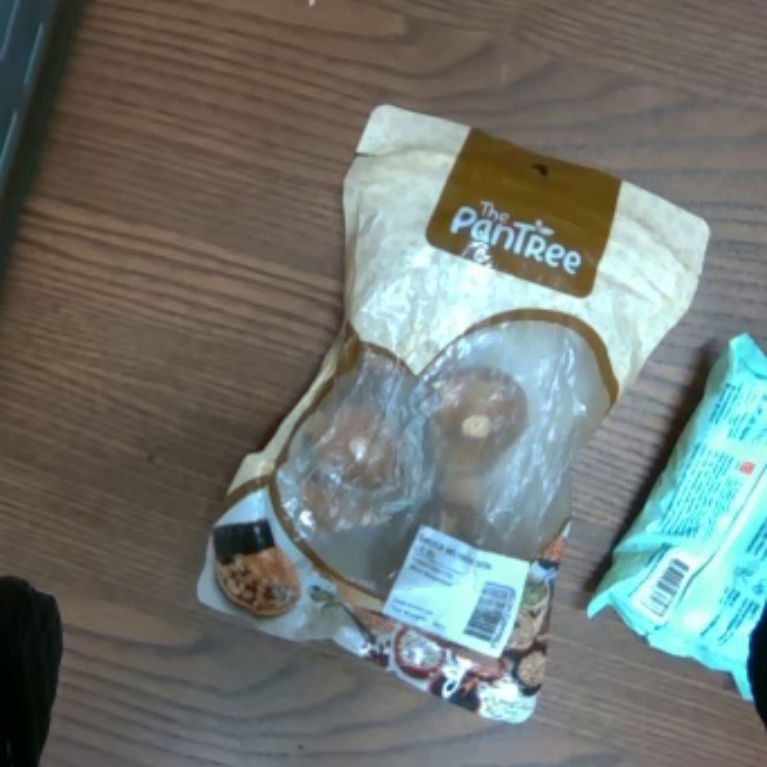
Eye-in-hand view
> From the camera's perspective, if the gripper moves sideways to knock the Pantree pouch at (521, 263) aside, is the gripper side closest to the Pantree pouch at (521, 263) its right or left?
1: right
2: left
1
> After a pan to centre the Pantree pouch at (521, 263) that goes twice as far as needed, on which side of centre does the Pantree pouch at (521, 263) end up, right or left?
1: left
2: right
1
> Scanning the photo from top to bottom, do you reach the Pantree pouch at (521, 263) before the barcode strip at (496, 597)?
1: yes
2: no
1
